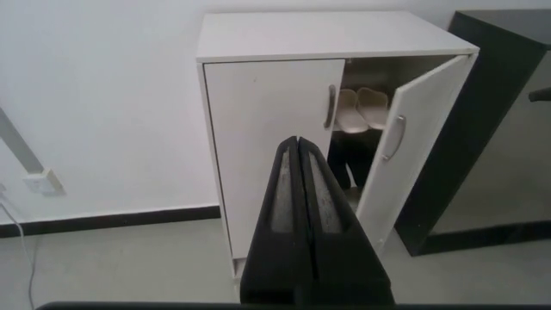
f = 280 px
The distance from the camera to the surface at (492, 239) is 42.8 in.
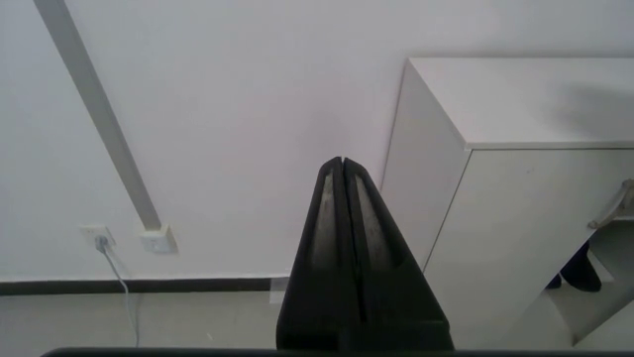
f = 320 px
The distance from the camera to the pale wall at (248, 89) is 22.8 in.
